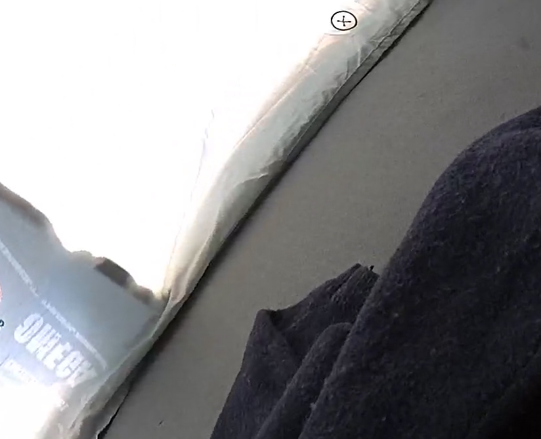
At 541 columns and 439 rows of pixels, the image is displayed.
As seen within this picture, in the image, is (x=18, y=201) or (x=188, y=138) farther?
(x=188, y=138)

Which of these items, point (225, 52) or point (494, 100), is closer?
point (494, 100)

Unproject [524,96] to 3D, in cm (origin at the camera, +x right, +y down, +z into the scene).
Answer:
(16.5, -9.1, 29.3)

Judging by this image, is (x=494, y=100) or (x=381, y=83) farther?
(x=381, y=83)

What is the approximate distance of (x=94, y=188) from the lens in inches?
15.53

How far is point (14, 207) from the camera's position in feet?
1.19

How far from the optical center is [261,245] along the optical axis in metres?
0.40

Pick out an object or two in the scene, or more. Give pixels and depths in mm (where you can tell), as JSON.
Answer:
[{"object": "grey table", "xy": [483, 65], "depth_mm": 354}, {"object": "dark navy garment", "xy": [451, 354]}, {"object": "crinkled white backdrop", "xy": [69, 118], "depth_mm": 378}]

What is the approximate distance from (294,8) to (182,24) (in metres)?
0.13

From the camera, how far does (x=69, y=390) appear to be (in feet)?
1.32

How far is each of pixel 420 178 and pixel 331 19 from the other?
0.928 feet

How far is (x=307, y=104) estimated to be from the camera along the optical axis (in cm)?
48.4

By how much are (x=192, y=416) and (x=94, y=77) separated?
281 mm

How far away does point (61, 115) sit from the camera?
37.4 cm

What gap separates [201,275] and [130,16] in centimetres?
24.3

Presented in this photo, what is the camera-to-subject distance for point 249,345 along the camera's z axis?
27.2 cm

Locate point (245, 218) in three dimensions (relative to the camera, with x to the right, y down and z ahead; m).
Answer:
(-0.023, -0.001, 0.457)

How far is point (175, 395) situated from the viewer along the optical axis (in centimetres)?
34.9
